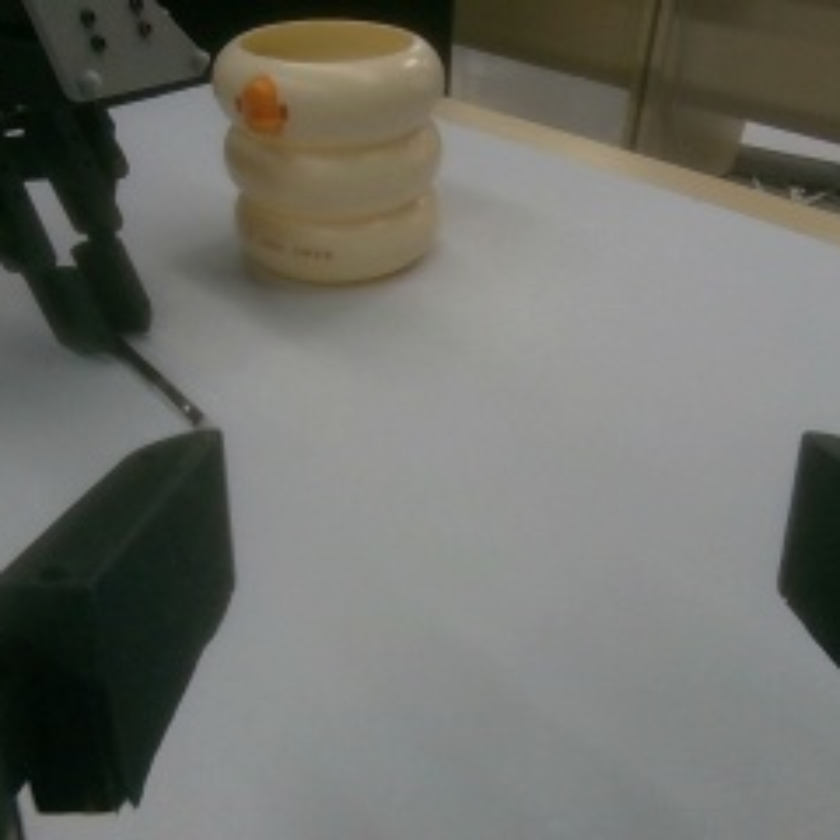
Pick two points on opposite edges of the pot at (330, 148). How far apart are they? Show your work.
True size ≈ 9.6 cm
Opposite edges: (225, 154), (439, 154)
Size in the image = 439 - 225 = 214 px
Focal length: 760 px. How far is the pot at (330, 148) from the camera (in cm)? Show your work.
Depth = focal length * true size / size in the image = 760 * 9.6 / 214 = 34.1 cm
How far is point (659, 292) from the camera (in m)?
0.367
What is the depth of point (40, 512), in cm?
24.8
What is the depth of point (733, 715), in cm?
19.9
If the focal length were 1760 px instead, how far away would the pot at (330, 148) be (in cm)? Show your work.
Depth = focal length * true size / size in the image = 1760 * 9.6 / 214 = 79.0 cm
